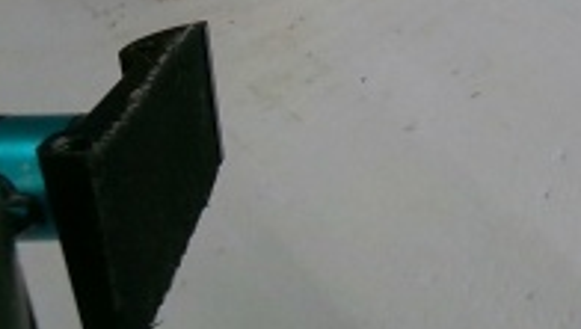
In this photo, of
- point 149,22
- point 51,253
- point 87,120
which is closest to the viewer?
point 87,120

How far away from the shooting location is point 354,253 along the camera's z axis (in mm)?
201

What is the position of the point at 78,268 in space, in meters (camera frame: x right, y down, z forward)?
(-0.025, 0.012, 0.082)

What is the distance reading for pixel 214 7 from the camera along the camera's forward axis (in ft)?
0.96

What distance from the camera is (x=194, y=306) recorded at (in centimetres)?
19.4

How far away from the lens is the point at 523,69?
0.827 ft

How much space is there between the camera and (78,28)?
0.941 ft

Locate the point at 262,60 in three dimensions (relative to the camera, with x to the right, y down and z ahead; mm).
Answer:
(-11, -43, 264)

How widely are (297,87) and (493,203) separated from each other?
0.09 m

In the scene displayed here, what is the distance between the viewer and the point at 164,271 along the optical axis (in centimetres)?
9.6

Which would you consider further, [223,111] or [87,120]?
[223,111]

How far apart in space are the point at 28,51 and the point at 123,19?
0.130ft

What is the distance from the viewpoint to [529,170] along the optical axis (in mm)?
217

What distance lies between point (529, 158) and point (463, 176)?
0.03m

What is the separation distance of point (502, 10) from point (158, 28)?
153mm

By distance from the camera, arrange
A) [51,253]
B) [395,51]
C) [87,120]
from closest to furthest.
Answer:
1. [87,120]
2. [51,253]
3. [395,51]

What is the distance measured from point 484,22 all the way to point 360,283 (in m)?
0.14

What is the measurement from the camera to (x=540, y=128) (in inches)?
9.01

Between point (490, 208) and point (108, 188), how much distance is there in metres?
0.15

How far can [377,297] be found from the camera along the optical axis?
19.0 cm

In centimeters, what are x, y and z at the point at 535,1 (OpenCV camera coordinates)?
(11.4, -7.6, 28.3)

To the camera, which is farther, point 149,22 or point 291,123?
point 149,22

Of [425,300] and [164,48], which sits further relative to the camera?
[425,300]
